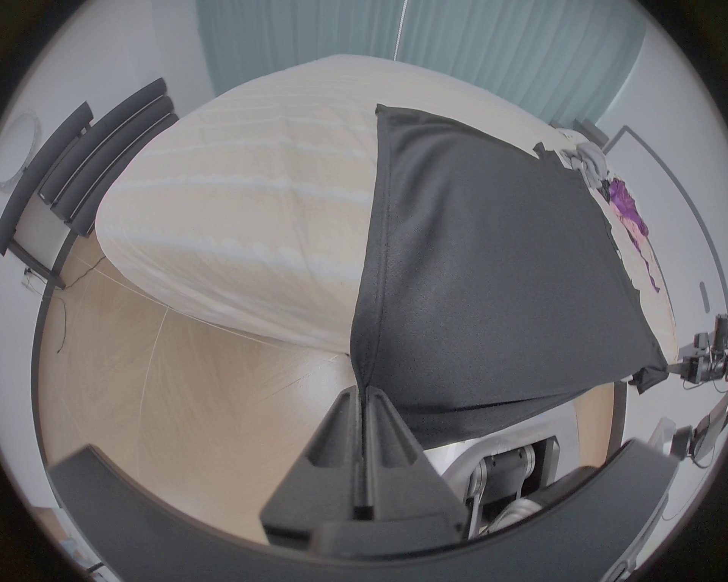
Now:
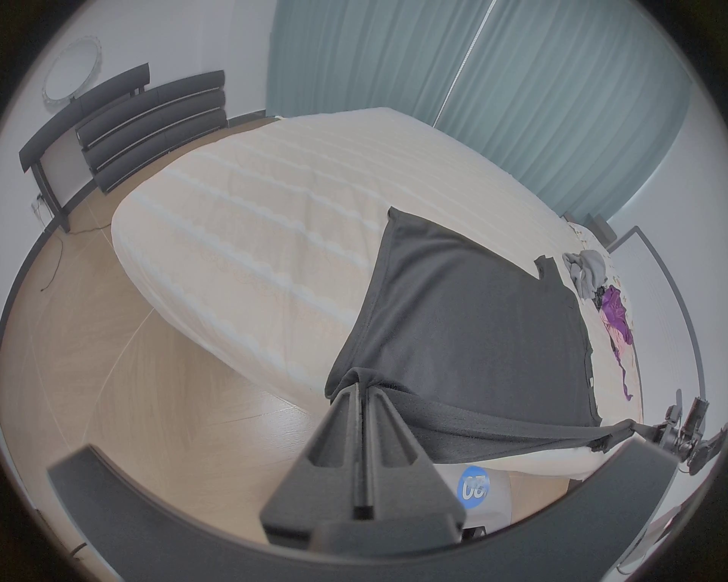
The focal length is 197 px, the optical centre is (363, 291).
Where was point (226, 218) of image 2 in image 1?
[206, 159]
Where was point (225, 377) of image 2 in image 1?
[254, 352]
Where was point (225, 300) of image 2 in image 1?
[222, 220]
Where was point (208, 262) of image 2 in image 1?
[197, 196]
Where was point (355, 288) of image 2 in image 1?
[362, 173]
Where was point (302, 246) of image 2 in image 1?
[292, 154]
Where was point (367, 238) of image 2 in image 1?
[359, 137]
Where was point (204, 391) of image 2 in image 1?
[237, 374]
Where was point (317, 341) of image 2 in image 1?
[335, 225]
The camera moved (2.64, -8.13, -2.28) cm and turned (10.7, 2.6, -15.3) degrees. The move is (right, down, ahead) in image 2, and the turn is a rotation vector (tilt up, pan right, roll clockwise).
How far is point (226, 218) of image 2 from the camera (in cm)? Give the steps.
In image 1: (206, 159)
Lens distortion: too large to triangulate
Depth ≈ 22.9 cm
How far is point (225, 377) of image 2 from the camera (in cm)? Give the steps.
In image 1: (254, 352)
Lens distortion: too large to triangulate
Depth ≈ 47.5 cm
